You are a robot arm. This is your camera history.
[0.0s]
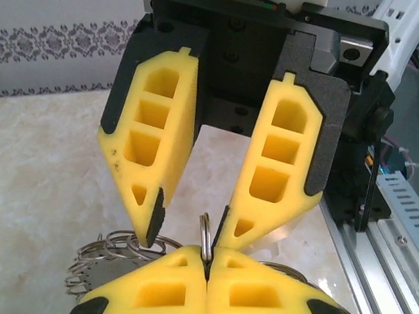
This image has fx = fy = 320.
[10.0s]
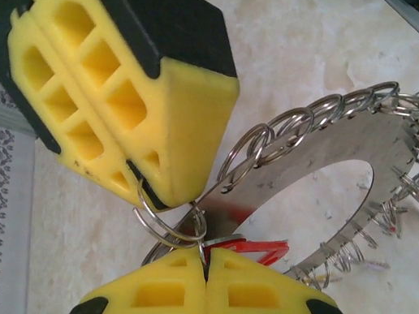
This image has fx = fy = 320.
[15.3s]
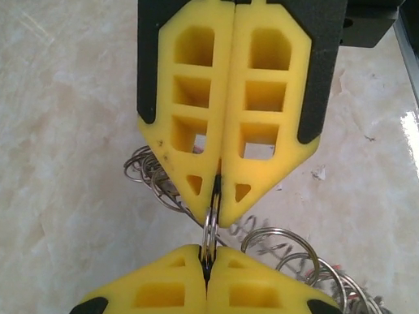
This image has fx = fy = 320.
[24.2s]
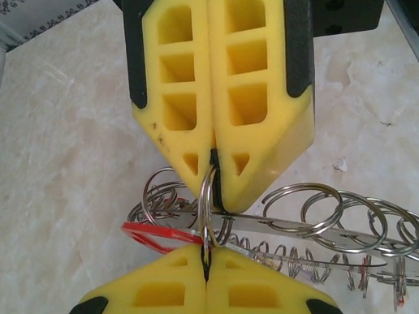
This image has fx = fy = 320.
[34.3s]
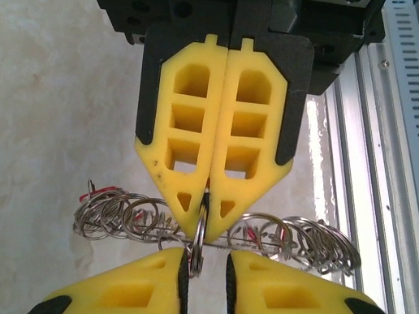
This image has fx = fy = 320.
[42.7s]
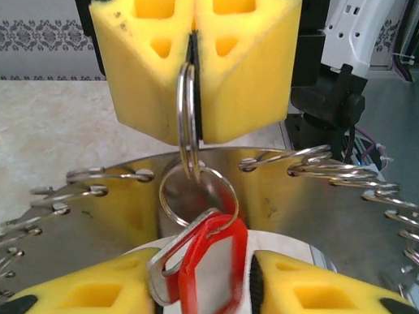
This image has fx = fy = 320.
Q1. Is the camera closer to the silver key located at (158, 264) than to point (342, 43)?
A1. Yes

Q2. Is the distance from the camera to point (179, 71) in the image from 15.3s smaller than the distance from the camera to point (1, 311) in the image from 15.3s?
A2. Yes

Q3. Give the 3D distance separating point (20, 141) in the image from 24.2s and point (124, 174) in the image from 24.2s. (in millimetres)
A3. 268 mm

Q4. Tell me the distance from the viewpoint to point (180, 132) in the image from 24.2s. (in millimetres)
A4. 89 mm

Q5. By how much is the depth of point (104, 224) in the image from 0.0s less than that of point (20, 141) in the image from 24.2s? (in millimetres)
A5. 167 mm

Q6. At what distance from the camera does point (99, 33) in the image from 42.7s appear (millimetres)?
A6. 74 mm

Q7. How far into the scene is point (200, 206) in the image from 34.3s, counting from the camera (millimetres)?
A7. 104 mm

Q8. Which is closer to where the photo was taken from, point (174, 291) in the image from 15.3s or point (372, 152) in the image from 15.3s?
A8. Point (174, 291) in the image from 15.3s

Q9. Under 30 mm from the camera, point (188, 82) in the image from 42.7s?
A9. No

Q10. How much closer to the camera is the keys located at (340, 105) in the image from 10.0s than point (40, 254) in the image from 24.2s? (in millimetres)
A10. 345 mm

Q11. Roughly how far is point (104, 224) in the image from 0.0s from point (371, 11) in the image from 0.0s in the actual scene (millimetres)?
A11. 613 mm

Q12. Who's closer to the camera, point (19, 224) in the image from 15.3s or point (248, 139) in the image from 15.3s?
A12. Point (248, 139) in the image from 15.3s

